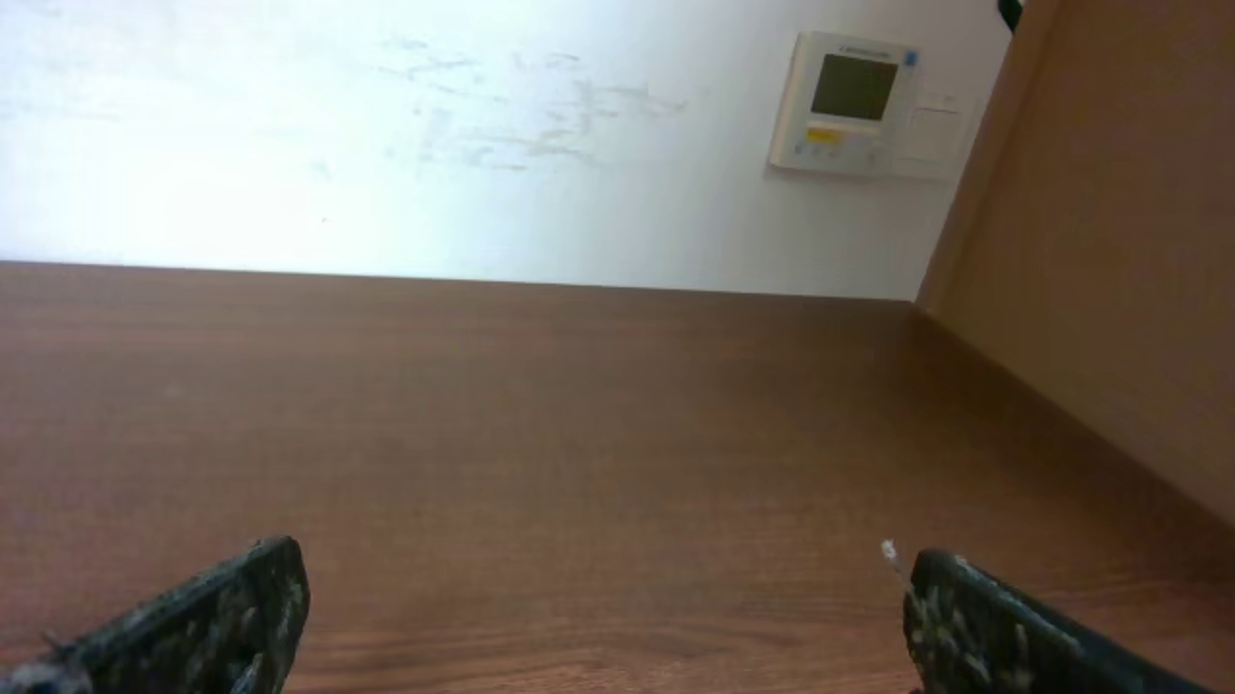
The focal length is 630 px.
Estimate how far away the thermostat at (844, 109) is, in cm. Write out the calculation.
Physical span ≈ 12.5 cm
Edges: (834, 173), (856, 40)
Span in pixels = √((856 − 834)² + (173 − 40)²) = 135 px
Distance = focal length × physical span / span in pixels = 630 × 12.5 / 135 = 58.3 cm
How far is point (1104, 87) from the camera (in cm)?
56.0
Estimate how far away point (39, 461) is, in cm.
33.2
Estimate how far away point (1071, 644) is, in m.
0.064
